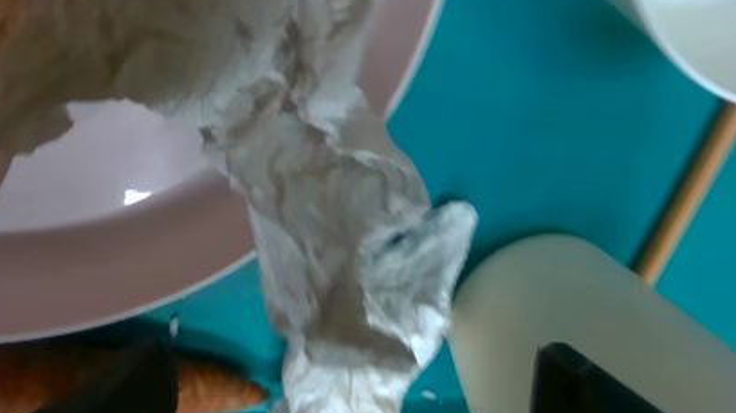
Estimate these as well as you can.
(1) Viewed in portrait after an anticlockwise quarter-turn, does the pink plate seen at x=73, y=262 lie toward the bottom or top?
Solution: bottom
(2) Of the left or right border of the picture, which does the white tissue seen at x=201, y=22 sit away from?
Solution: right
